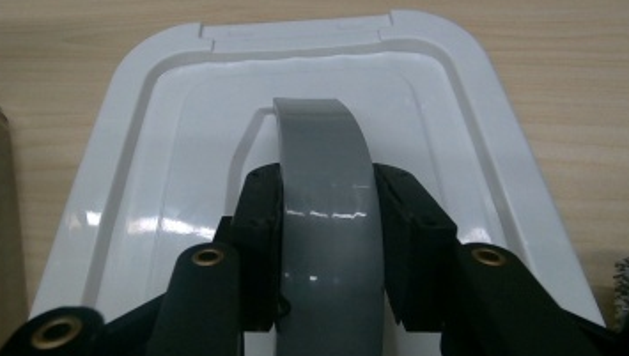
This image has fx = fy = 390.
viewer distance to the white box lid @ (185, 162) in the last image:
16.0 cm
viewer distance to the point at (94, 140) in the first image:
18.0 cm
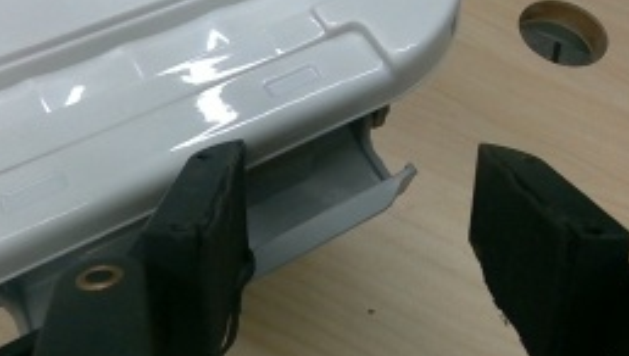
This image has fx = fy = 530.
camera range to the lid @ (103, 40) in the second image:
9.9 cm
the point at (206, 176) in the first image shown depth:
15.5 cm
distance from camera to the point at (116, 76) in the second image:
9.8 cm
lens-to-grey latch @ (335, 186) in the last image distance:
11.9 cm
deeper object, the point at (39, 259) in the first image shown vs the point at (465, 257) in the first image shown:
the point at (39, 259) in the first image shown
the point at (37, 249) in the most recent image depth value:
7.9 cm
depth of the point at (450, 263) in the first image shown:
7.5 cm
